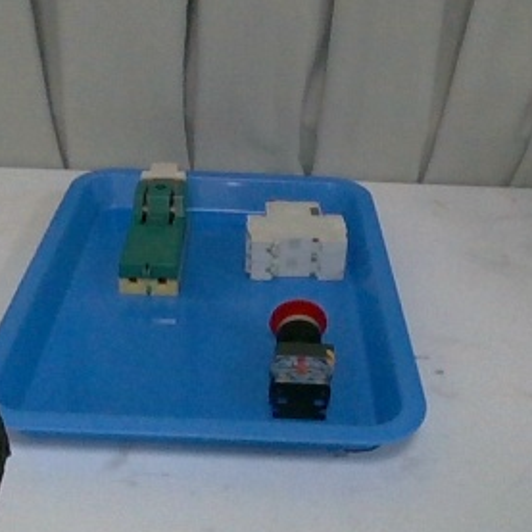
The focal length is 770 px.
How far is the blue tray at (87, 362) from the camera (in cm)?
51.6
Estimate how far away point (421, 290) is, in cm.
60.1
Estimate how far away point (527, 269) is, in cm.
63.1
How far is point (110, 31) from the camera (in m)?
0.657
